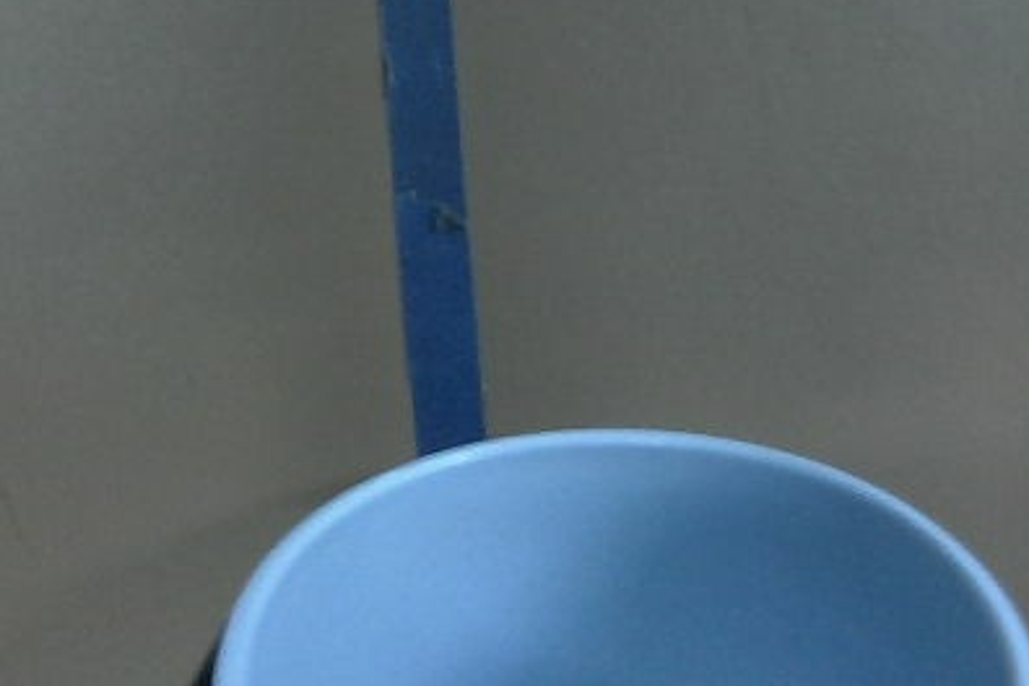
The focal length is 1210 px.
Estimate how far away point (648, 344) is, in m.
0.174
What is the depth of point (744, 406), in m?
0.176
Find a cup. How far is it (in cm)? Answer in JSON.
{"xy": [578, 630], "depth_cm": 14.3}
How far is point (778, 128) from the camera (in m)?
0.176
